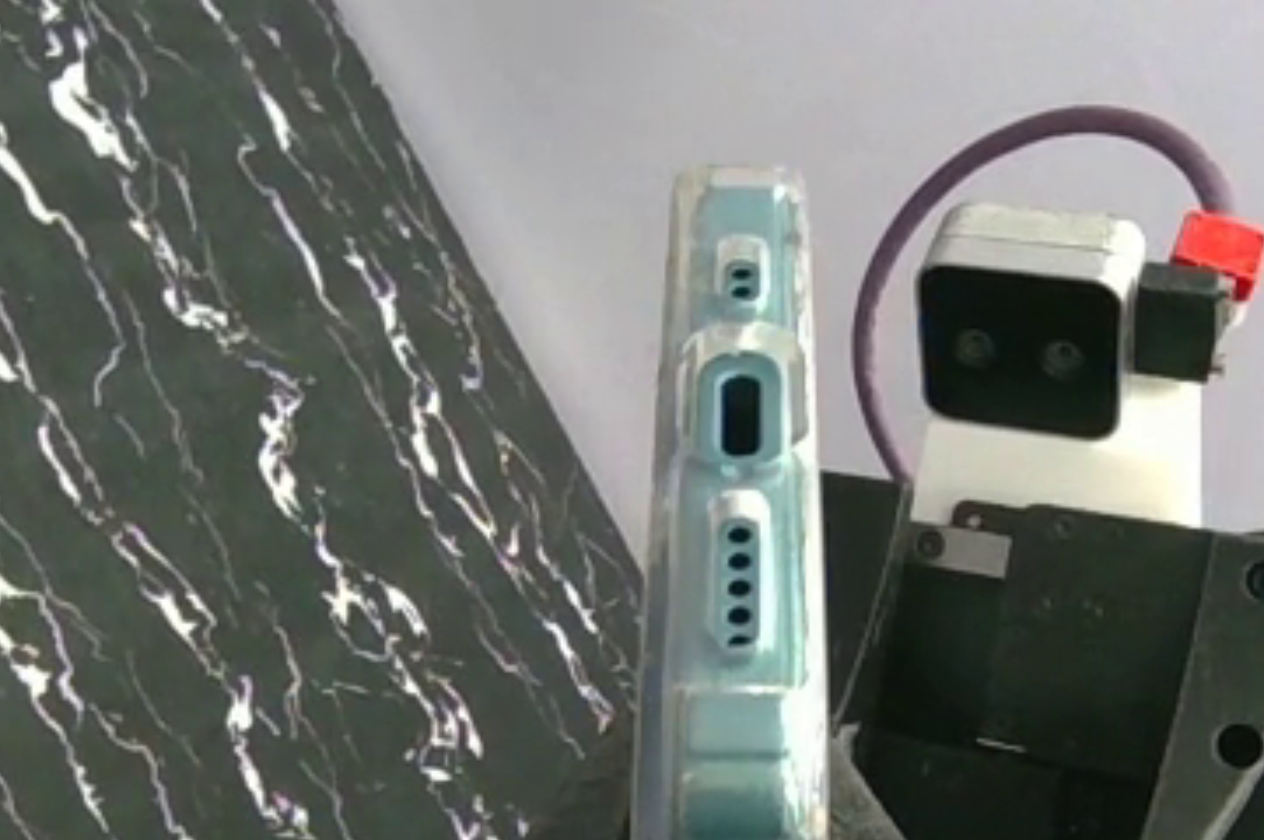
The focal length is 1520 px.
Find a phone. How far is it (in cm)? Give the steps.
Pixel: (730, 729)
Opposite edges: (636, 778), (825, 782)
Apparent size = sqrt((825 - 636)^2 + (782 - 778)^2) = 189 px
Real size ≈ 1.2 cm
Depth = focal length * real size / apparent size = 1520 * 1.2 / 189 = 9.7 cm
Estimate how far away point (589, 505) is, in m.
0.797
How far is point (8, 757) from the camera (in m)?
0.414
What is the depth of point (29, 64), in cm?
53.4
